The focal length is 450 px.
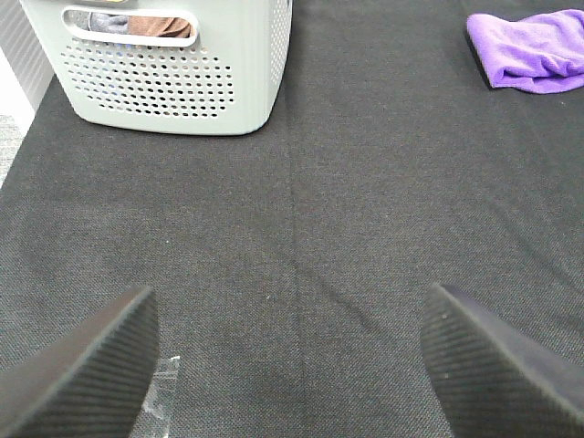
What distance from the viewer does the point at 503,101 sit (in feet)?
1.877

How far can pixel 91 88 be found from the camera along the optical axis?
1.527 feet

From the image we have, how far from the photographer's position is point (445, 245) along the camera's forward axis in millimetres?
430

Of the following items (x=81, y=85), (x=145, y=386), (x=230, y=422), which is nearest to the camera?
(x=145, y=386)

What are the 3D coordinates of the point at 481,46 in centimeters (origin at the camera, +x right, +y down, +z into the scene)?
(26.0, -20.7, 61.9)

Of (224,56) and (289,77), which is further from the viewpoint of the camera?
(289,77)

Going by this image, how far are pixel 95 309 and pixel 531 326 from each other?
363mm

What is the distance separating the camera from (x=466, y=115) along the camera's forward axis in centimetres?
55.3

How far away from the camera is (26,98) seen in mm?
546

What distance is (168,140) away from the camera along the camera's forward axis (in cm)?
50.9

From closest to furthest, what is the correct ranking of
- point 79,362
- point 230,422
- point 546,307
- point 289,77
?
point 79,362 < point 230,422 < point 546,307 < point 289,77

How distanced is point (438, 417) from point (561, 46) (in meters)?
0.533

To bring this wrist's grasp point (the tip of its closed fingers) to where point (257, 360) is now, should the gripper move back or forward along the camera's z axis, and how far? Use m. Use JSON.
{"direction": "forward", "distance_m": 0.233}

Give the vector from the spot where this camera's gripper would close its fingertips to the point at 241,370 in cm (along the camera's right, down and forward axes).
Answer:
(-3.8, 10.0, 22.7)

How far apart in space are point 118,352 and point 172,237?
0.339 m

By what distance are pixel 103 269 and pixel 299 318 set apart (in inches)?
7.04

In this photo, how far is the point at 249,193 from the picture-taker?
462 mm

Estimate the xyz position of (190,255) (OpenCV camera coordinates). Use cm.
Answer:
(-9.2, 5.1, 41.3)

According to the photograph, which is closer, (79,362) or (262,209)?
(79,362)

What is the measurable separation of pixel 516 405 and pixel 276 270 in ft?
1.095

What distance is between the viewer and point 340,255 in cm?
41.8

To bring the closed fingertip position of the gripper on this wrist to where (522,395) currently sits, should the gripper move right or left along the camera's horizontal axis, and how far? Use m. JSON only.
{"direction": "right", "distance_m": 0.039}

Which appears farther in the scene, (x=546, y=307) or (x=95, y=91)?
(x=95, y=91)

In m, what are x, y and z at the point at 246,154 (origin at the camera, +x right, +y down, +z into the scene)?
(-0.048, -0.049, 0.498)

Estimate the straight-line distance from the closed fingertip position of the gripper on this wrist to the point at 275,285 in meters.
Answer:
0.279

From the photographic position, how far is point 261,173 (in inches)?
18.95

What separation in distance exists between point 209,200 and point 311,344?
17.8 cm
